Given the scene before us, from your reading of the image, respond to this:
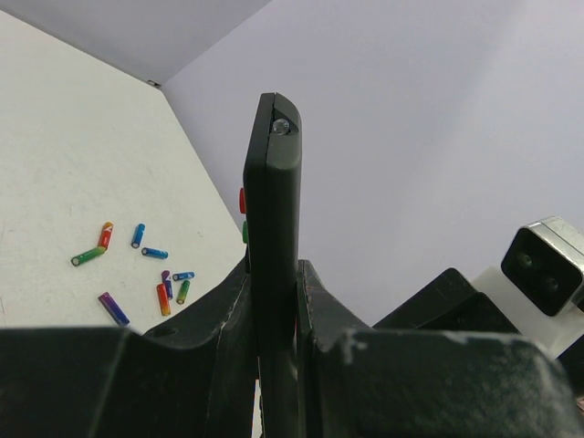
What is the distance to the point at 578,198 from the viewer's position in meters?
0.705

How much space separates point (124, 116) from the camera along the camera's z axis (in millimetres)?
640

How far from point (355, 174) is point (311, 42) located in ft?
1.037

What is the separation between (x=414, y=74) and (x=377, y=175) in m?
0.227

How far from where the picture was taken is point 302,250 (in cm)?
84.2

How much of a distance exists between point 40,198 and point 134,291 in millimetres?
147

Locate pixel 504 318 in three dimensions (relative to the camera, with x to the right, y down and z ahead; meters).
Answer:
(0.124, 0.055, 0.205)

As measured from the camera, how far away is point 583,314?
19.3 centimetres

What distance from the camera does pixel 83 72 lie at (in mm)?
594

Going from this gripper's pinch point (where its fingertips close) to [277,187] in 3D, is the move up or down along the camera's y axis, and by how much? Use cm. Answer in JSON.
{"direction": "up", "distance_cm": 2.5}

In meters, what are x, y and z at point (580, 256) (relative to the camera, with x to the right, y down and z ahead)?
(0.149, 0.017, 0.182)

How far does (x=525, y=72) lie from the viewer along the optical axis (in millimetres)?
713

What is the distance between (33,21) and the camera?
565 millimetres

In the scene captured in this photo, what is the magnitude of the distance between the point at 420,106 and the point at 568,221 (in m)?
0.375

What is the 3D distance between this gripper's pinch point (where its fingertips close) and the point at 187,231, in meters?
0.508

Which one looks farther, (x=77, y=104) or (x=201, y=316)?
(x=77, y=104)

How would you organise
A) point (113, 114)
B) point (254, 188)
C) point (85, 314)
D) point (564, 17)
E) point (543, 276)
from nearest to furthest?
1. point (254, 188)
2. point (543, 276)
3. point (85, 314)
4. point (113, 114)
5. point (564, 17)

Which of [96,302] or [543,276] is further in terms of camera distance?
[96,302]

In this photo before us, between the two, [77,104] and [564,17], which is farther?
[564,17]

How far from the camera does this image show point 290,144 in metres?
0.091

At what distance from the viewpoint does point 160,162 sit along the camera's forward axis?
0.668 m

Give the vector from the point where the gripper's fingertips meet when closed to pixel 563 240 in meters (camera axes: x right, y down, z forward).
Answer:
(0.151, -0.008, 0.041)

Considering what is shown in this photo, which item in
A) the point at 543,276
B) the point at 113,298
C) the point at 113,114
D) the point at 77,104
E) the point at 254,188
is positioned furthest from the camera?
the point at 113,114

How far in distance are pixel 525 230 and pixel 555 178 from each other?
2.160 feet

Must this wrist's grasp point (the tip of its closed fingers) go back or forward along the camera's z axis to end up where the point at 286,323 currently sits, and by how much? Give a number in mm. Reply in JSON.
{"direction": "back", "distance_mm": 38}

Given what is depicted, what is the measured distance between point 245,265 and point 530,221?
30.95 inches

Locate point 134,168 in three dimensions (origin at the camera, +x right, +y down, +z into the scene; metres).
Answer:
(-0.253, -0.089, 0.580)
